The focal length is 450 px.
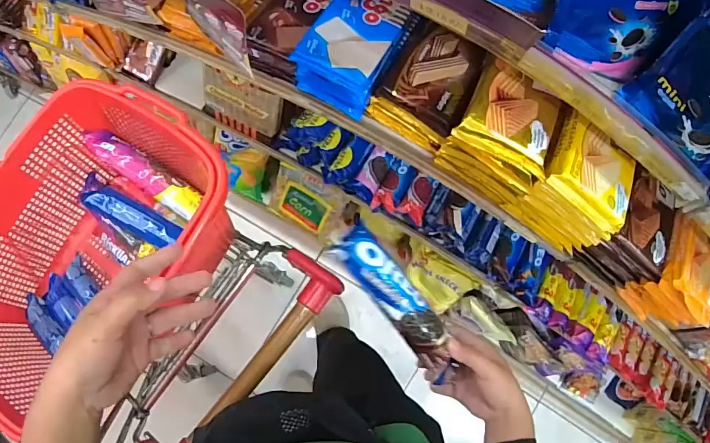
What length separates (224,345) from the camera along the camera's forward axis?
3.470 ft

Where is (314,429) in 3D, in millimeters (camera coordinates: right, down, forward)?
(-30, 185, 373)

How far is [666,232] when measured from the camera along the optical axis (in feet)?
1.427

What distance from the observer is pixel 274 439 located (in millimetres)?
359

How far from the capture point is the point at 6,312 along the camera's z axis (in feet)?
1.598

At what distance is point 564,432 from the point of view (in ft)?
3.577

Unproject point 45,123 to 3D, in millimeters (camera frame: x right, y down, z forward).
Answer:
(-368, -133, 451)

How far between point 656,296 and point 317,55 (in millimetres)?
470

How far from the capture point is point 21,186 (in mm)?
462

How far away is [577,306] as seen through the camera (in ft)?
2.424

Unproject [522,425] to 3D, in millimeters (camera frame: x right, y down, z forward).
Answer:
(173, 189, 391)

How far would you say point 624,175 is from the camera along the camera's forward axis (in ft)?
1.308

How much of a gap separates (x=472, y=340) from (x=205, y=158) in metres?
0.327

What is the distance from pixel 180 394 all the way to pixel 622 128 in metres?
1.005

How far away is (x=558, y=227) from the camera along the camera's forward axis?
18.83 inches
